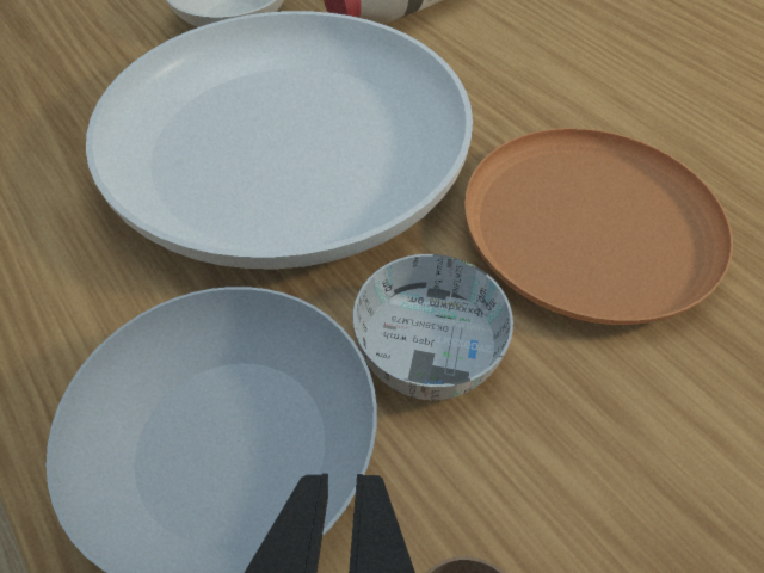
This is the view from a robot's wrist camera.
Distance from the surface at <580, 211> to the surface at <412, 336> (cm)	13
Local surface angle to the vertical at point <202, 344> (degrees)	44
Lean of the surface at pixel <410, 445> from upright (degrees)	90
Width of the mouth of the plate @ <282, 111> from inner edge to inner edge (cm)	22
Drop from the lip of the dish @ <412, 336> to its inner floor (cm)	2
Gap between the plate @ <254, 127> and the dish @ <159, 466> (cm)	2
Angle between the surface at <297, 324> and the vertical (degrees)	31
